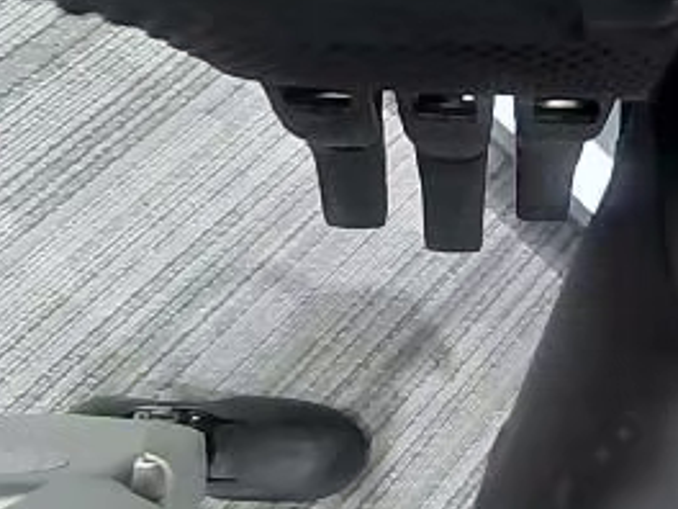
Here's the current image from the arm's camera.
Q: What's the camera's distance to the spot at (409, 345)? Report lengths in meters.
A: 0.585 m
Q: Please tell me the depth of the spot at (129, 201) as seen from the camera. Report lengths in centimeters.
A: 58.4 cm
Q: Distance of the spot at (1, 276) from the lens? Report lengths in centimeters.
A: 57.3 cm
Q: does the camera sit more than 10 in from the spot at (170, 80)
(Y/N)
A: Y
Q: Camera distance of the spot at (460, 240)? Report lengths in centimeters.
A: 19.2 cm
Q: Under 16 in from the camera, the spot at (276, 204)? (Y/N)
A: N
